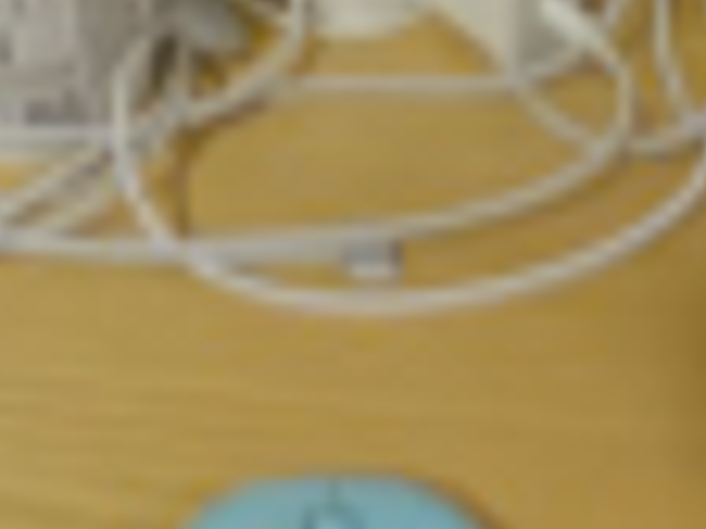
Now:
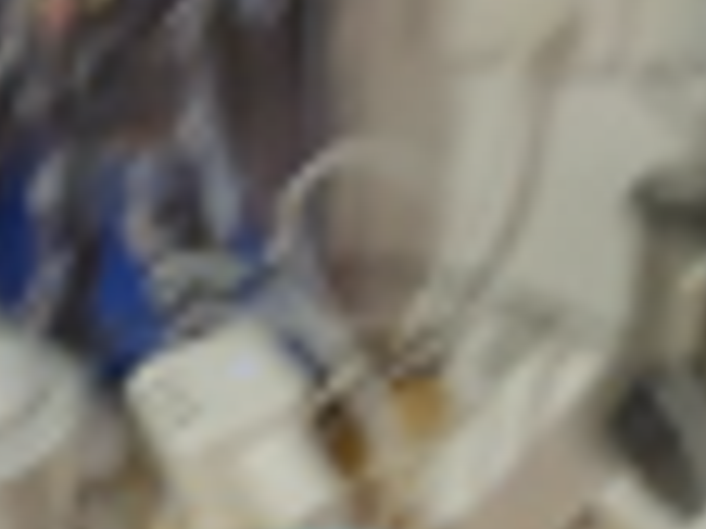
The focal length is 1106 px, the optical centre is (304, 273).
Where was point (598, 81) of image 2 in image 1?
out of view
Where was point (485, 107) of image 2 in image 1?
out of view
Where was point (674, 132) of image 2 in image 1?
out of view
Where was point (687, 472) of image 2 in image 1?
out of view
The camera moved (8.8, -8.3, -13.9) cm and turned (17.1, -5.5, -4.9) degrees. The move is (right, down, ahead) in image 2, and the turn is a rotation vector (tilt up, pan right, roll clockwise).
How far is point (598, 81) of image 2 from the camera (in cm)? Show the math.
In image 1: out of view, so can't triangulate
Depth by eye ≈ 47.7 cm
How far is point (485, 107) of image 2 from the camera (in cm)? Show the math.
In image 1: out of view, so can't triangulate
Depth by eye ≈ 49.7 cm
